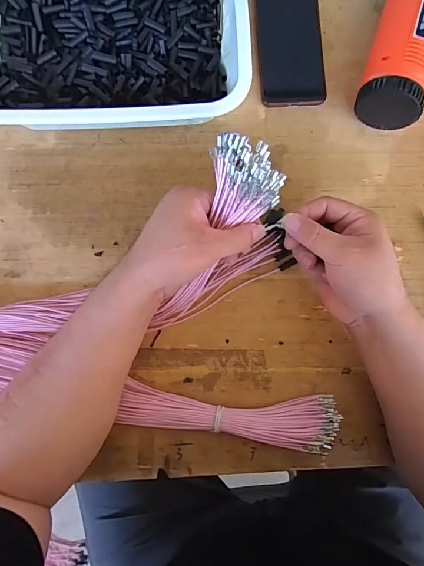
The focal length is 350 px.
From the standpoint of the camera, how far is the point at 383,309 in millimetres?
310

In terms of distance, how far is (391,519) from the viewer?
451 mm

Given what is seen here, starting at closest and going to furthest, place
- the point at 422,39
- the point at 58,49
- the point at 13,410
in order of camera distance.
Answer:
the point at 13,410 < the point at 422,39 < the point at 58,49

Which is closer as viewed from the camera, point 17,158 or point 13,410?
point 13,410

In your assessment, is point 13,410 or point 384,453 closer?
point 13,410

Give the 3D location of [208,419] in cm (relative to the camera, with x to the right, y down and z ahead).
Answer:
(-0.3, 14.1, 37.1)

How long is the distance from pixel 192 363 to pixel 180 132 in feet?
0.878

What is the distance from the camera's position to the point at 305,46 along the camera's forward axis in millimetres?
422

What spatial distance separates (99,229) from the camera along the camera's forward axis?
40.8cm

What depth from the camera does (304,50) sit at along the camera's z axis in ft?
1.385

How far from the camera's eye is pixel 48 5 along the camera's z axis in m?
0.395

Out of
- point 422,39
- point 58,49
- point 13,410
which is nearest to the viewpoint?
point 13,410

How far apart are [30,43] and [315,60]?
327 millimetres

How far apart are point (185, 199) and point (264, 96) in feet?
0.662

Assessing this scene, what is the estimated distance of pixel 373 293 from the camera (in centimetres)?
30.8

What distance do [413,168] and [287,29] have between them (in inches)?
8.91

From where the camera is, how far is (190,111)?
0.367m

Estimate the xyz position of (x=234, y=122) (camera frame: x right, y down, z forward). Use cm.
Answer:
(2.7, -19.0, 41.8)

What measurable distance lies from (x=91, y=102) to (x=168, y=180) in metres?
0.111

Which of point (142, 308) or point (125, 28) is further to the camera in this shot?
point (125, 28)

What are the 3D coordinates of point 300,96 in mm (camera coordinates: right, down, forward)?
(106, -223, 419)

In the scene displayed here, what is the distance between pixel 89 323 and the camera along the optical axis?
314mm

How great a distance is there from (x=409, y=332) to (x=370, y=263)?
7.0 cm
